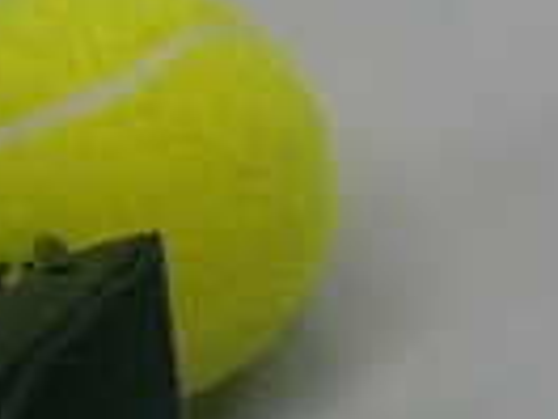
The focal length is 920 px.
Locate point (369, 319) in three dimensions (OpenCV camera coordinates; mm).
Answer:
(18, 22, 182)

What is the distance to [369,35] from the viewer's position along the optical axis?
0.691 ft

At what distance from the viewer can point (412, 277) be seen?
0.186m

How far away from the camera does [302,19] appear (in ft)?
0.695

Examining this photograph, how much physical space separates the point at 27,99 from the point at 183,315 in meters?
0.034

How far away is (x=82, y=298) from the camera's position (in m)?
0.086

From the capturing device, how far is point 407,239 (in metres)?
0.190

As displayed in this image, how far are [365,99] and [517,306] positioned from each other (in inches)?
2.23

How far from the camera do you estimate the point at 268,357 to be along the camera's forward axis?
0.587 feet

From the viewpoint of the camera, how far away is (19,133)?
124mm

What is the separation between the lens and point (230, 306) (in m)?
0.134

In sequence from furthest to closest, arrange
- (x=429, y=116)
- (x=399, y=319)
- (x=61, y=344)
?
(x=429, y=116) > (x=399, y=319) > (x=61, y=344)

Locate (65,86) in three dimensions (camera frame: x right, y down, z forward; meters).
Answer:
(-0.026, -0.015, 0.125)

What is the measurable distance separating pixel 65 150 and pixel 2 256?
1.6cm

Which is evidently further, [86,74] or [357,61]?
[357,61]

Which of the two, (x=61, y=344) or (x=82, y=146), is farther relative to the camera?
(x=82, y=146)

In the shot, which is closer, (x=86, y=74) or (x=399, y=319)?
(x=86, y=74)

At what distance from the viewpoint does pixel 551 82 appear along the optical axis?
0.207m

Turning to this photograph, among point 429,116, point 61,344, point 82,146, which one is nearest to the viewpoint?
point 61,344

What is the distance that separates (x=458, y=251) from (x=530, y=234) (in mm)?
16

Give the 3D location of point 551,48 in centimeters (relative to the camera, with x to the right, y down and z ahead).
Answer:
(6.4, -3.8, 21.0)
